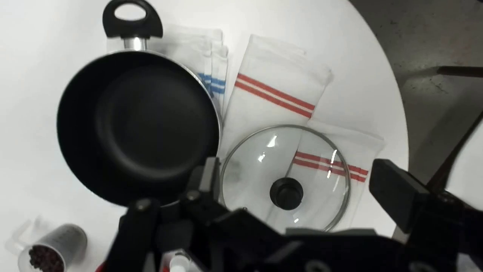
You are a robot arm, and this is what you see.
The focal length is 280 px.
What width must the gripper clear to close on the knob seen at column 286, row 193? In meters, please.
0.060 meters, roughly.
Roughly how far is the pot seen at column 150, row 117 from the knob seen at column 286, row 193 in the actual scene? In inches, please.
10.9 inches or so.
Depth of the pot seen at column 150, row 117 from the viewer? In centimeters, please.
Around 49.8 centimeters.
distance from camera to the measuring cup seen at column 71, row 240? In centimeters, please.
Looks like 52.1 centimeters.
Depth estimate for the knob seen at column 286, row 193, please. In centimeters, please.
Close to 47.4 centimeters.
